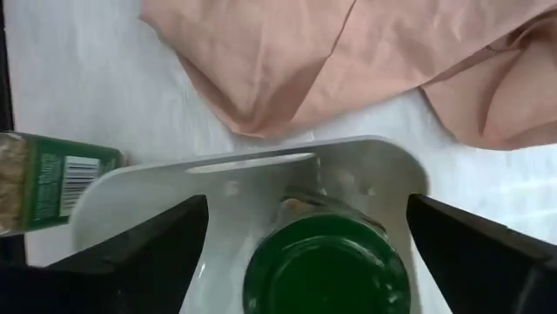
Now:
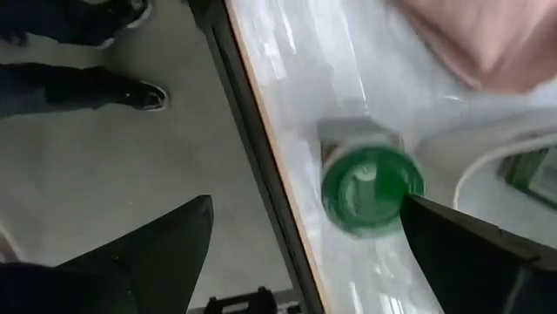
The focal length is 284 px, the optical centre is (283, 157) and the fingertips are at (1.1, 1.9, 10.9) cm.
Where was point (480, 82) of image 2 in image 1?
[238, 125]
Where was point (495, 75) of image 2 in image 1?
[252, 119]
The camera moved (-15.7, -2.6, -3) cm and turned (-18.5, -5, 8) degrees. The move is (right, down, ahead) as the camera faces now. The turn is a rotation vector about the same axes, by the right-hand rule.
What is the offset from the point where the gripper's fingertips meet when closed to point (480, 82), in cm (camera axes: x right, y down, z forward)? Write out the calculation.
In image 1: (238, 125)
Lens distortion: small
With the camera's turn undone = (238, 125) rotated by (18.5, 5, -8) degrees = (249, 32)
Parallax in x = 249 - 480 = -231 px
Pixels from centre = 249 - 283 = -34 px
Depth = (focal length * move right - pixels from centre * move ahead) / parallax = (284 * (-15.7) - (-34) * (-3)) / (-231) = (-4458.8 - 102) / (-231) = -4560.8 / (-231) = 19.7 cm
Right of the camera: about 13.9 cm
Down from the camera: about -5.3 cm
From the fingertips = (right, down, depth) - fingertips = (13.9, -5.3, 19.7) - (1.1, 1.9, 10.9) = (12.8, -7.2, 8.8) cm
Would the fingertips close on that exact spot? no
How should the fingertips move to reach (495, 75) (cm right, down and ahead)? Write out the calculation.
In image 1: (252, 119)
Lens distortion: small
With the camera's turn undone = (252, 119) rotated by (18.5, 5, -8) degrees = (263, 22)
Parallax in x = 263 - 495 = -232 px
Pixels from centre = 263 - 283 = -20 px
Depth = (focal length * move right - pixels from centre * move ahead) / parallax = (284 * (-15.7) - (-20) * (-3)) / (-232) = (-4458.8 - 60) / (-232) = -4518.8 / (-232) = 19.5 cm
Right of the camera: about 14.8 cm
Down from the camera: about -5.7 cm
From the fingertips = (right, down, depth) - fingertips = (14.8, -5.7, 19.5) - (1.1, 1.9, 10.9) = (13.7, -7.6, 8.6) cm
Would the fingertips close on that exact spot? no
